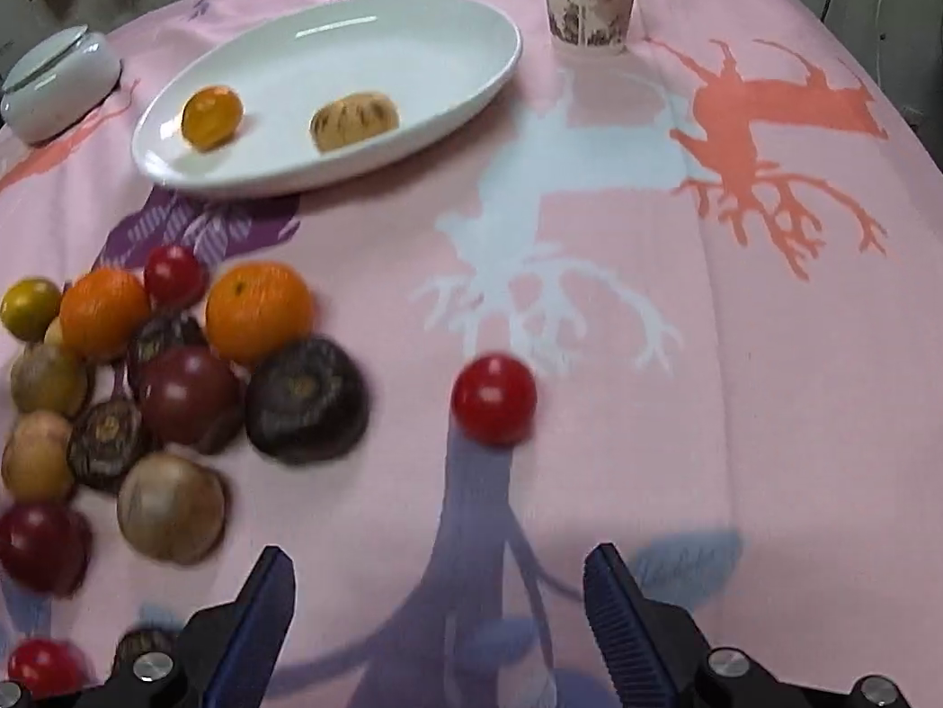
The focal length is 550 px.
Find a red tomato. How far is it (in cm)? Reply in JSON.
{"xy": [493, 399], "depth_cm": 17.7}
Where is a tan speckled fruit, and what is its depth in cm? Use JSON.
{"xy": [353, 120], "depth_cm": 23.6}
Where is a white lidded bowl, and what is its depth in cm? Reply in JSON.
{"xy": [59, 80], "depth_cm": 36.2}
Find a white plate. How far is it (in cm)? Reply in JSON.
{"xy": [414, 62], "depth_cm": 32.3}
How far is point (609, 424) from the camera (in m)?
0.187
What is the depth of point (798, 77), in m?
0.255
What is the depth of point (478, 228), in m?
0.240
